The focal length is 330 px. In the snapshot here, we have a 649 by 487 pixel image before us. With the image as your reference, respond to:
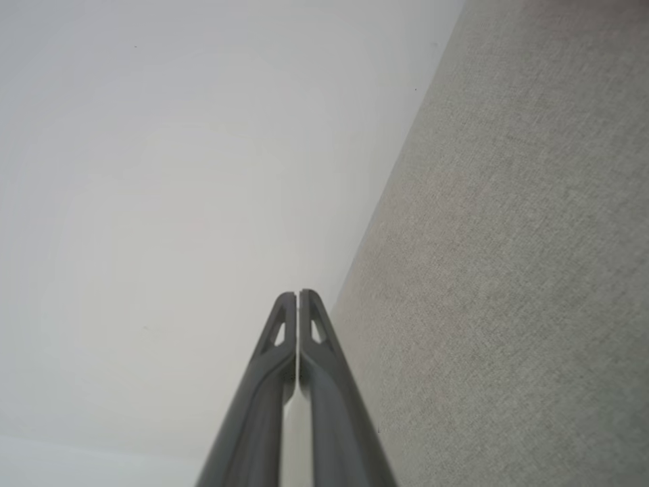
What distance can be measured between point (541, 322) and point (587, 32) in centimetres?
15.2

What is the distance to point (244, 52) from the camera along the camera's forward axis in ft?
1.523

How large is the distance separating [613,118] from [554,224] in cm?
5.3

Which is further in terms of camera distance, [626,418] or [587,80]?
[587,80]

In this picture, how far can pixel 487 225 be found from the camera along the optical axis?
217mm

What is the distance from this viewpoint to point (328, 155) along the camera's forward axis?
0.548 m

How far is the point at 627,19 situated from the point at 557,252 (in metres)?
0.113

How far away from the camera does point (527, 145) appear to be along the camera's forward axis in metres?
0.201

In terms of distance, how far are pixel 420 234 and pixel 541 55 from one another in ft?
0.465

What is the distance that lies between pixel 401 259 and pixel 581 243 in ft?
0.526

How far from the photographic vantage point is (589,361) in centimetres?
14.6

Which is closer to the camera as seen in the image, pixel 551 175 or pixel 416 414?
pixel 551 175

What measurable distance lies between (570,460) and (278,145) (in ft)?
1.604

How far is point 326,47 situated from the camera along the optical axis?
48.9cm

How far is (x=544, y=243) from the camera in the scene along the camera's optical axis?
6.94 inches

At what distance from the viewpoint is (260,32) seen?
46.1 centimetres

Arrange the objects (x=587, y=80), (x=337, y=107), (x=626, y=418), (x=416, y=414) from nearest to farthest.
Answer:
(x=626, y=418)
(x=587, y=80)
(x=416, y=414)
(x=337, y=107)

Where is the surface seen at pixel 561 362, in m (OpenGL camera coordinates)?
(0.105, -0.053, -0.157)

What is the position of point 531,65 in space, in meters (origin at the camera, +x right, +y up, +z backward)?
(0.127, 0.110, -0.214)

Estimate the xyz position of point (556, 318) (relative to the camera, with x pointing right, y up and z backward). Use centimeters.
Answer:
(10.6, -3.5, -16.3)

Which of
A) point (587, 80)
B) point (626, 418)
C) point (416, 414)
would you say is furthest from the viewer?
point (416, 414)

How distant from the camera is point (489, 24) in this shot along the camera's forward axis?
27.7 cm

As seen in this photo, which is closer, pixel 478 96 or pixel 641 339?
pixel 641 339
